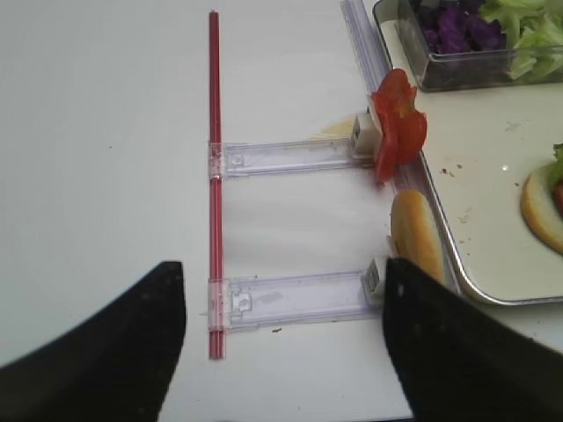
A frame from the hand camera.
The distance from the camera to the surface at (75, 264) is 349 millimetres.
The camera depth at the surface at (361, 362) is 307 millimetres.
The surface at (25, 180) is at a depth of 393 millimetres.
The distance from the camera to the surface at (294, 189) is 387 millimetres.
Of the two, the surface at (348, 316) and the surface at (69, 170), the farther is the surface at (69, 170).
